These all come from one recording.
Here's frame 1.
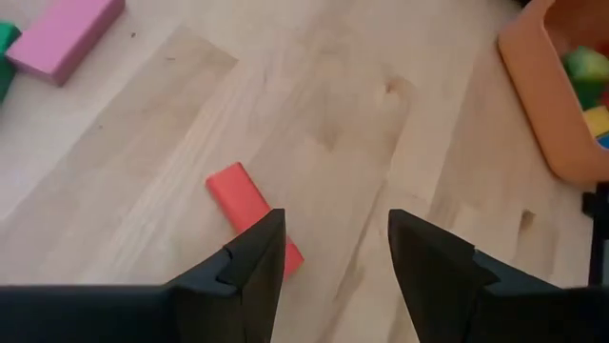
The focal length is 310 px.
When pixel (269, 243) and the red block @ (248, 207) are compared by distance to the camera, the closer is pixel (269, 243).
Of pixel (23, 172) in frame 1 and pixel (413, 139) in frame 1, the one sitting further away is pixel (413, 139) in frame 1.
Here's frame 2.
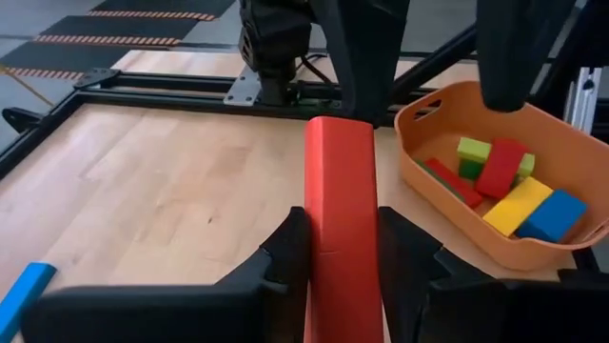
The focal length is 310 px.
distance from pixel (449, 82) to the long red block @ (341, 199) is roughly 494 mm
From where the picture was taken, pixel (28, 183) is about 431 mm away.
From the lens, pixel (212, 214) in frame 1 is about 195 mm away.
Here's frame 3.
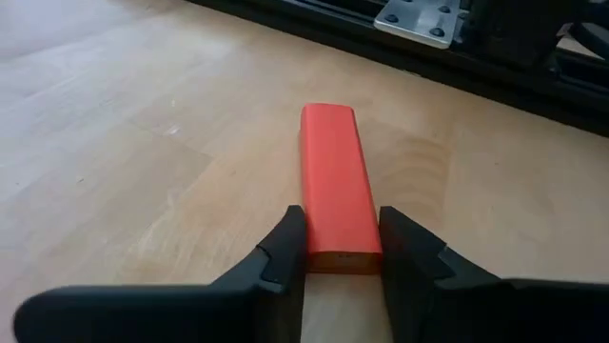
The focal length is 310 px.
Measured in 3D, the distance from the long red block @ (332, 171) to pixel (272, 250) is 46 mm.
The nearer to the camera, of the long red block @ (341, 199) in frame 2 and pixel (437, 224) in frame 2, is the long red block @ (341, 199) in frame 2.
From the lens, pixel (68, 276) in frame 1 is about 163 mm away.
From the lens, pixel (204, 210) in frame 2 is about 377 mm away.
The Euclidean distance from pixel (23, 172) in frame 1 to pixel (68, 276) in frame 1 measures 62 mm.
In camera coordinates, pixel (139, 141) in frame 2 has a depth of 474 mm.
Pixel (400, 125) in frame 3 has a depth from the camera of 150 mm.
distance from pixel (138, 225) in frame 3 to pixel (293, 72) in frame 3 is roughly 108 mm
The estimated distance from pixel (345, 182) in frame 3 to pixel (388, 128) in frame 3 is 53 mm.
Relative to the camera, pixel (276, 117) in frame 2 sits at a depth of 482 mm.
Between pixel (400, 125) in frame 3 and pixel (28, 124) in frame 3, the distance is 155 mm.
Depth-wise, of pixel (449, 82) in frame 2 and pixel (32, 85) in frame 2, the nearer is pixel (449, 82) in frame 2.
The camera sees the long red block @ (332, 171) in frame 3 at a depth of 111 mm.
